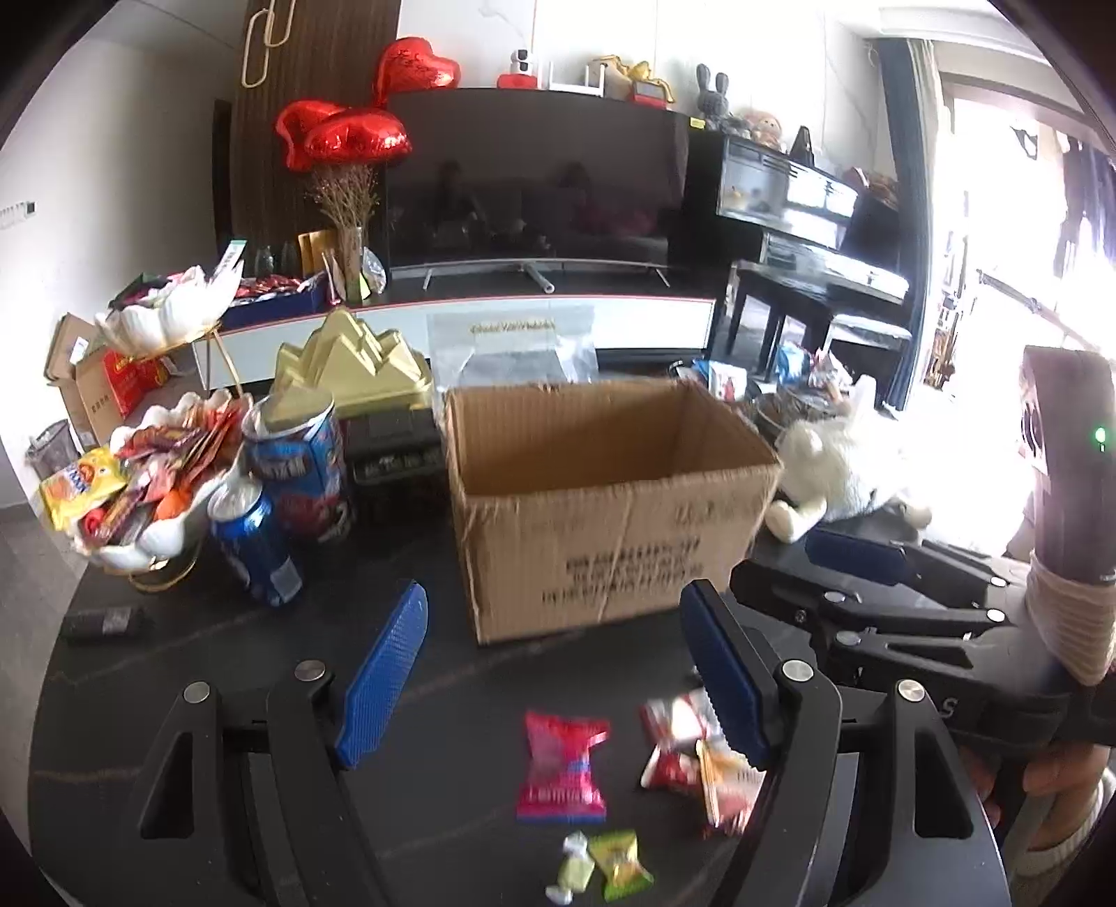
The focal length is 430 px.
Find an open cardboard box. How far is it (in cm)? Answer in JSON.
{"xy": [607, 503], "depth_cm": 25.1}
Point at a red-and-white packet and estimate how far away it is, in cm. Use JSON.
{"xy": [674, 740], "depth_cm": 25.1}
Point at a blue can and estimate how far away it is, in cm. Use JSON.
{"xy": [255, 545], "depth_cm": 28.1}
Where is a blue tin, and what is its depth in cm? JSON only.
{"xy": [300, 465], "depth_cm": 33.1}
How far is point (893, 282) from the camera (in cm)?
144.8
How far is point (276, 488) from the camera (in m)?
0.333
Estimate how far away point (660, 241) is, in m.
1.597
